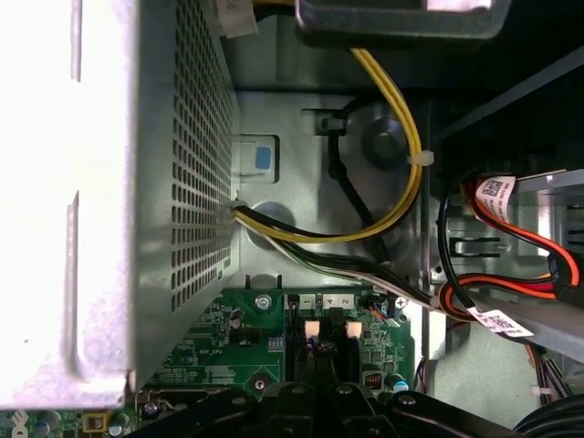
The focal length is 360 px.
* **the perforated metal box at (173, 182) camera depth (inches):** 2.6
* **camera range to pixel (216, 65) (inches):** 4.6
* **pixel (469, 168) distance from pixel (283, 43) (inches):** 3.5
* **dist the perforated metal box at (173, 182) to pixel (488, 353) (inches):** 8.6
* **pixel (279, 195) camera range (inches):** 8.0
